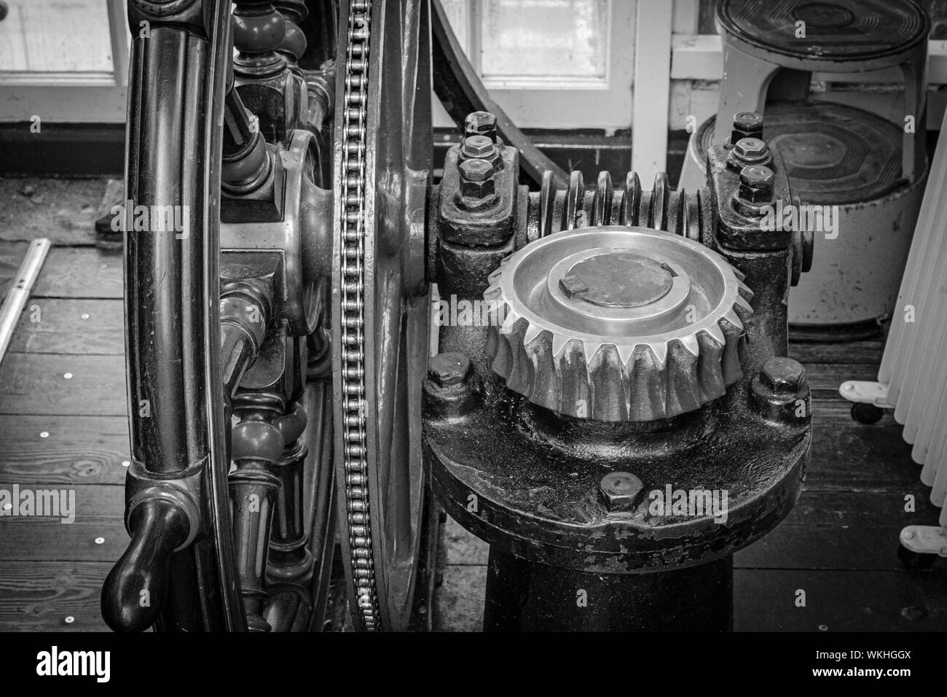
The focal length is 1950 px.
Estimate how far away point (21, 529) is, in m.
3.016
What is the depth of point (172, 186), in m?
1.957
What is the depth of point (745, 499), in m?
2.144
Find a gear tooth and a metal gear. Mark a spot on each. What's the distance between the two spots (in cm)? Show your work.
Gear tooth: pixel (681, 379), depth ≈ 212.0 cm
Metal gear: pixel (616, 322), depth ≈ 213.0 cm
Difference in the image plane ≈ 9.3 cm
Depth difference = 213.0 − 212.0 = 1.0 cm
Total distance = √(difference in the image plane² + depth difference²) = √(9.3² + 1.0²) = 9.4 cm
